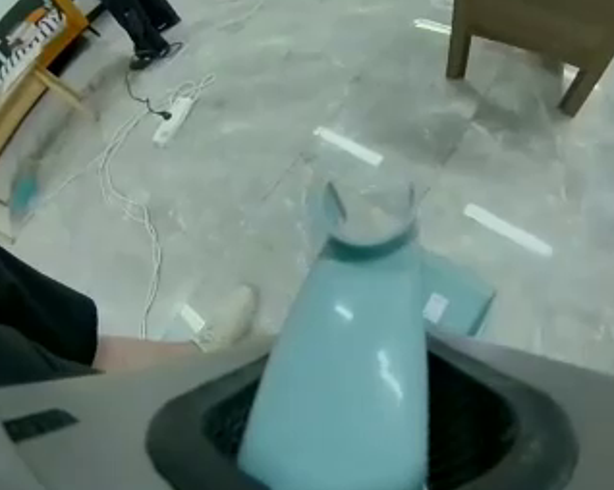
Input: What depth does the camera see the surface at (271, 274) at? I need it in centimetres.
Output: 83.0 cm.
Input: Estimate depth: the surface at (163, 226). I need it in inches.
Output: 39.5 in.
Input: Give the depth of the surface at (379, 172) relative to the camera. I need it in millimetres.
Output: 799 mm.
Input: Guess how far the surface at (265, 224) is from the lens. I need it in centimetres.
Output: 87.5 cm.
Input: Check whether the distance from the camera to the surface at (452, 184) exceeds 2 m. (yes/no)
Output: No.
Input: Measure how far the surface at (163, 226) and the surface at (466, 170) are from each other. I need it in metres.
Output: 0.996 m.
